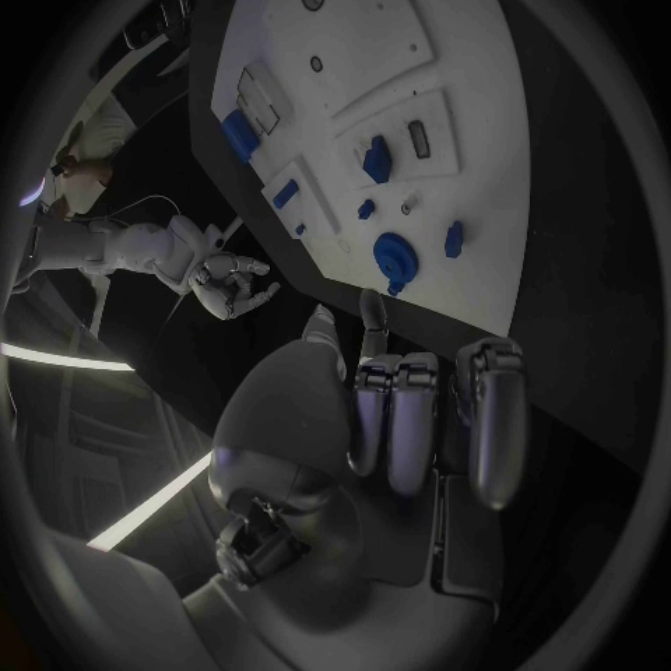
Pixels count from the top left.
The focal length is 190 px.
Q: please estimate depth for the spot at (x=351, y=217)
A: Approx. 23.5 centimeters
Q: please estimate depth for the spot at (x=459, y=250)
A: Approx. 14.1 centimeters
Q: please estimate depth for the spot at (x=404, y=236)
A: Approx. 19.9 centimeters
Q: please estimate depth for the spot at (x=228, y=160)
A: Approx. 31.9 centimeters
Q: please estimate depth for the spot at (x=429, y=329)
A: Approx. 30.3 centimeters
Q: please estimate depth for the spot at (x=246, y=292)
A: Approx. 32.5 centimeters
